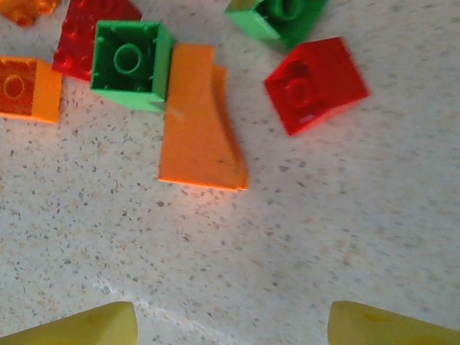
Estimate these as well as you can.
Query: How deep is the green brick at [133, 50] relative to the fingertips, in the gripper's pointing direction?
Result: 9.4 cm
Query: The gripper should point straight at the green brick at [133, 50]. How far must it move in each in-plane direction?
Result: left: 4.3 cm; up: 6.2 cm
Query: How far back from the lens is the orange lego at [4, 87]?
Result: 18.6 cm
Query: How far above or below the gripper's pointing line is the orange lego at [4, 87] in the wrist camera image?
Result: up: 4.2 cm
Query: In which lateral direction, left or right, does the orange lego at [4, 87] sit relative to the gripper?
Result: left
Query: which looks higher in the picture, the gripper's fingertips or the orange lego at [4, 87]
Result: the orange lego at [4, 87]
